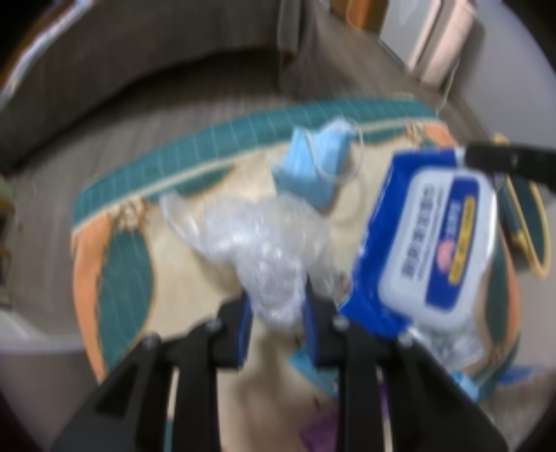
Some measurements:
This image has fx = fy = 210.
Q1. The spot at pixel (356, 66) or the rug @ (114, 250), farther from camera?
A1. The spot at pixel (356, 66)

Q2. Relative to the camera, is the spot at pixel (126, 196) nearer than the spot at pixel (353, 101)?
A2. Yep

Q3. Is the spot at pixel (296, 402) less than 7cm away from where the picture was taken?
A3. Nope

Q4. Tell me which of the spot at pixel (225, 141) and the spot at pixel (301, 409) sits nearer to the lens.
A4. The spot at pixel (301, 409)

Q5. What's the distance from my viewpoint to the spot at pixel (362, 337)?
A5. Around 6.6cm

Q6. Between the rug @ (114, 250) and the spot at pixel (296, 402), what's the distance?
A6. Around 20.5cm

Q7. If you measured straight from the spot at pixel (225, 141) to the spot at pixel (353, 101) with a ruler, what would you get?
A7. Around 15.6cm

